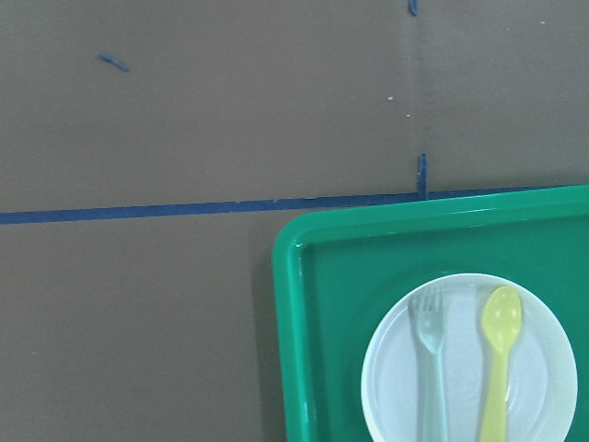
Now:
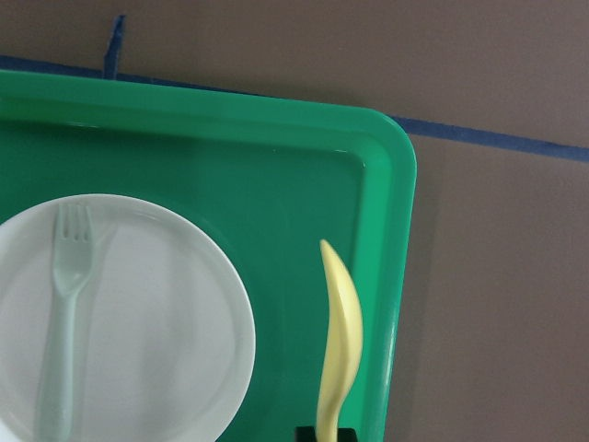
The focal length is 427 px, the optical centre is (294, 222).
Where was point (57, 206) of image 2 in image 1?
[418, 290]
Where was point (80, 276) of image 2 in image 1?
[439, 337]
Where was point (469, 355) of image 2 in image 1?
out of view
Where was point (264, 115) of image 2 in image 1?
[550, 200]
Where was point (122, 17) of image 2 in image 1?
[424, 155]
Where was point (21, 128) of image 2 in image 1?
[373, 241]
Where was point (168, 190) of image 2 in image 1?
[476, 264]
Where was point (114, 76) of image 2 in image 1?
[426, 195]
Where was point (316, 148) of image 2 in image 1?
[567, 215]
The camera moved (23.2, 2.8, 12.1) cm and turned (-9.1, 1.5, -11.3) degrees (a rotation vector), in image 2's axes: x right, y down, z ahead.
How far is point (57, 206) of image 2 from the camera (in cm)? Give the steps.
Match in image 1: (418, 290)
Lens distortion: small
With the camera's turn undone = (418, 290) rotated by (9.1, -1.5, 11.3) degrees = (395, 243)
Shift in x = 395 - 57 = 338 px
Pixels from centre = 395 - 294 = 101 px
Depth = (focal length · move right - pixels from centre · move ahead) / shift = (427 · 23.2 - 101 · 12.1) / 338 = (9906.4 - 1222.1) / 338 = 8684.3 / 338 = 25.7 cm
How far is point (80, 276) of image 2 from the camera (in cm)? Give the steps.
Match in image 1: (439, 337)
Lens distortion: small
With the camera's turn undone = (439, 337) rotated by (9.1, -1.5, 11.3) degrees = (404, 290)
Shift in x = 404 - 80 = 324 px
Pixels from centre = 404 - 294 = 110 px
Depth = (focal length · move right - pixels from centre · move ahead) / shift = (427 · 23.2 - 110 · 12.1) / 324 = (9906.4 - 1331) / 324 = 8575.4 / 324 = 26.5 cm
